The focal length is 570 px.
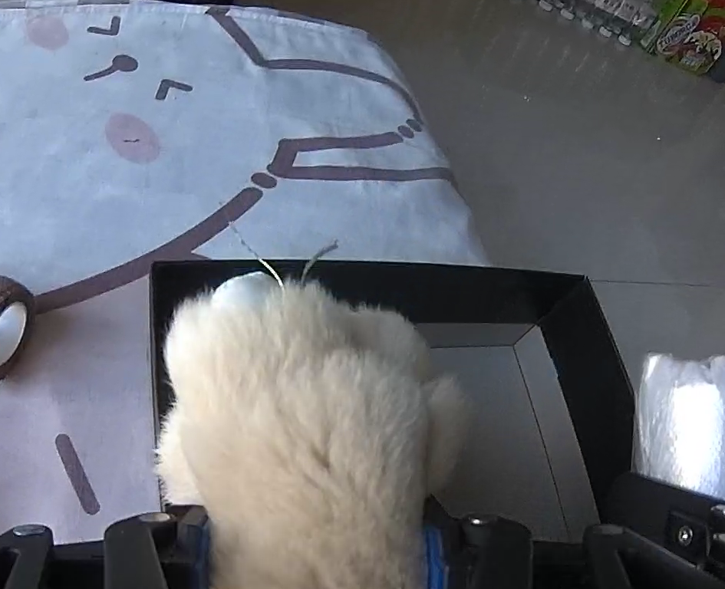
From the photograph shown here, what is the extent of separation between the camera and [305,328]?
0.396ft

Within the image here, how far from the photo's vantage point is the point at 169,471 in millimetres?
114

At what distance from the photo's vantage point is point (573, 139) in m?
0.83

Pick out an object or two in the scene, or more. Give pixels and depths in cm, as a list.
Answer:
- tiled floor (627, 146): 90.5 cm
- cream plush toy (313, 415): 10.9 cm
- open black box (551, 300): 27.5 cm

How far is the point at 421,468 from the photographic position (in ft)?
0.37

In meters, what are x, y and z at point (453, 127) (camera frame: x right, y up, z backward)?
(0.122, 0.222, -0.730)

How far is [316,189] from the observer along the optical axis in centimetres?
32.7

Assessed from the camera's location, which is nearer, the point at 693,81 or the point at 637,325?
the point at 637,325

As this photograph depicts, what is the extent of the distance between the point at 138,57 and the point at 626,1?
122.7 centimetres

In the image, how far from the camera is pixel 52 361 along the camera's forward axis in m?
0.22

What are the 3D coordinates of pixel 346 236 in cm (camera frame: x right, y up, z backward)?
(-0.9, 3.2, -31.4)

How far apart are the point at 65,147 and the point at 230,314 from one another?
0.24 meters

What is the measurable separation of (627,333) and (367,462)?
60.7 centimetres

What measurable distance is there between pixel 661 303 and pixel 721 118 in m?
0.95

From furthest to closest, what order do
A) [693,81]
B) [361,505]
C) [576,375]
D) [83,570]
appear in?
[693,81] > [576,375] > [361,505] > [83,570]

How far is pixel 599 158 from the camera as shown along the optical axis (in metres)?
0.84

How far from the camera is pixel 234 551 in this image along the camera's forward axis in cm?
9.8

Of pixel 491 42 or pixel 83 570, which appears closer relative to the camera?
pixel 83 570
